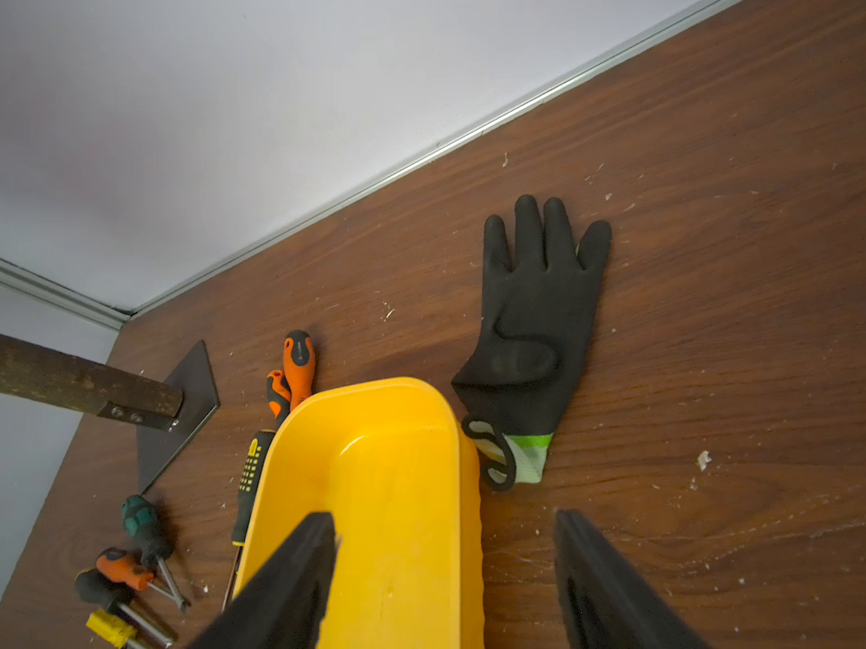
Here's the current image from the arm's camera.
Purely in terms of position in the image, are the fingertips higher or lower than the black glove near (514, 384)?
The fingertips are lower in the image.
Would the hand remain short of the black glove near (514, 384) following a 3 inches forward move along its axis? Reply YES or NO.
YES
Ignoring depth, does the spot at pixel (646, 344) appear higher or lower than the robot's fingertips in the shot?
In the shot, the spot at pixel (646, 344) appears higher than the robot's fingertips.
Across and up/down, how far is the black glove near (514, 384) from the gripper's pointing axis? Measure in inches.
The in-plane displacement from the gripper axis to the black glove near (514, 384) amounts to 2.2 inches to the right and 2.5 inches down.
